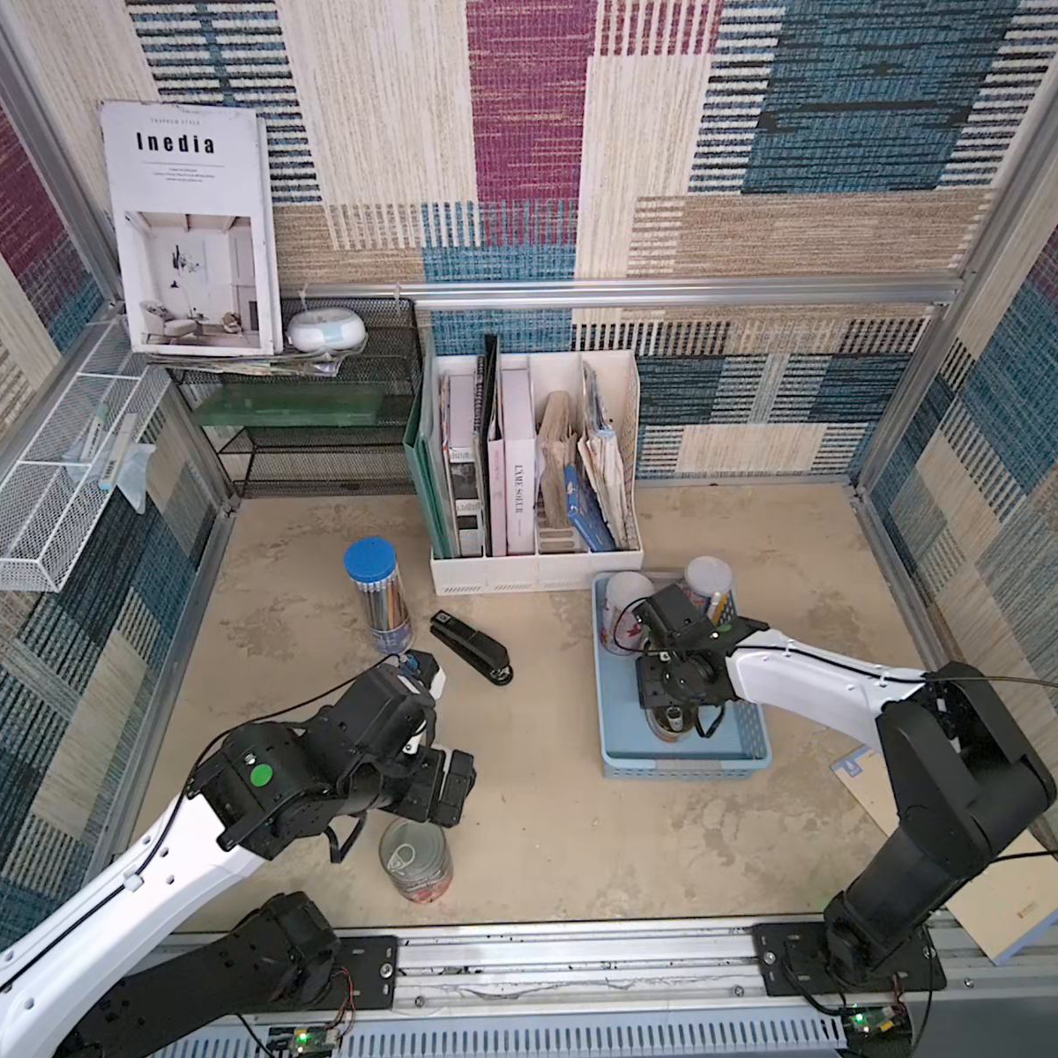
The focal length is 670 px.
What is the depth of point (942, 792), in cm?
46.5
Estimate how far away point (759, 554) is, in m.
1.133
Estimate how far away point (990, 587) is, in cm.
95.5
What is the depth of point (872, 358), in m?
1.079
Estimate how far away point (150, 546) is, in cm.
103.2
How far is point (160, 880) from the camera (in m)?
0.426
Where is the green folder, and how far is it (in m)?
(425, 436), 0.849 m
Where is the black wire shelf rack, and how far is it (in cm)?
(321, 424), 94.2 cm
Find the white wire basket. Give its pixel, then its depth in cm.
(67, 477), 76.6 cm
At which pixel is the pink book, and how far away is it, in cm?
(514, 507), 101.3 cm
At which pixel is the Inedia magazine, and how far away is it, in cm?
(200, 270), 79.8 cm
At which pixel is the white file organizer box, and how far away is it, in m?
(538, 460), 0.957 m
